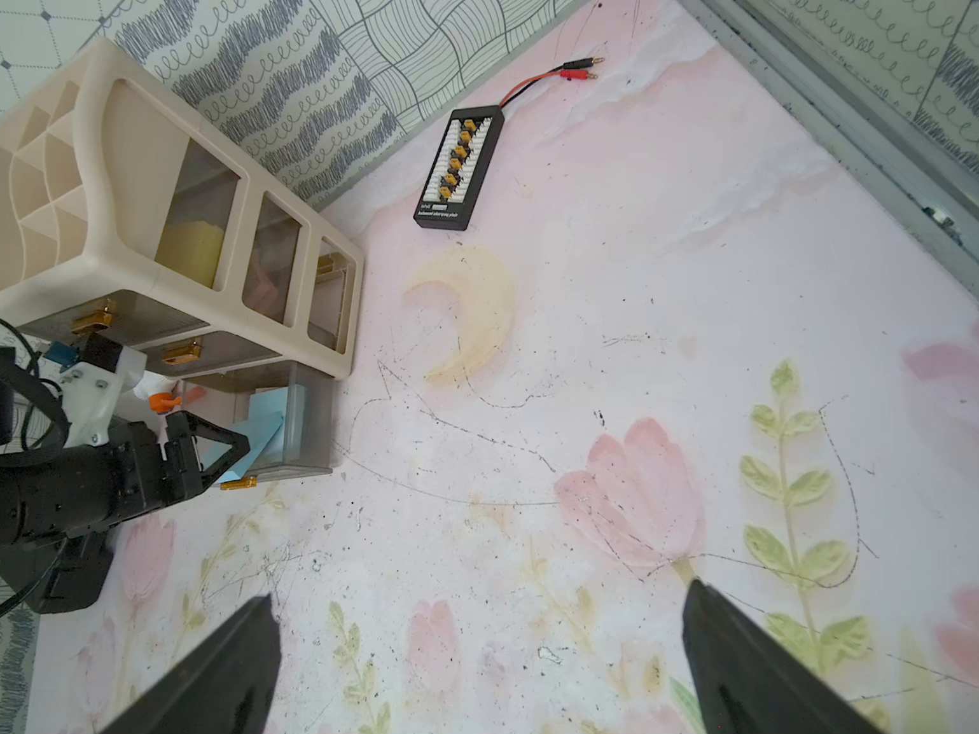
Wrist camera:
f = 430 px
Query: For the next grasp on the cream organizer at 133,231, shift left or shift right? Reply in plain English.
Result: To bring the tool in line with the cream organizer at 133,231, nudge it left.
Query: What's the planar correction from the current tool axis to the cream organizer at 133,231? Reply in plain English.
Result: The in-plane displacement from the gripper axis to the cream organizer at 133,231 amounts to 24.7 cm left and 3.6 cm up.
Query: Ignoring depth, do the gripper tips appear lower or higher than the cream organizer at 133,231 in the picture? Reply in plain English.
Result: In the picture, the gripper tips appear lower than the cream organizer at 133,231.
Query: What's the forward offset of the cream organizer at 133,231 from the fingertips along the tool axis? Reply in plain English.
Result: Depth-wise, along the approach, the cream organizer at 133,231 lies in front of the fingers by 25.0 cm.
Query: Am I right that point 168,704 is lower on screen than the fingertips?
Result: Yes.
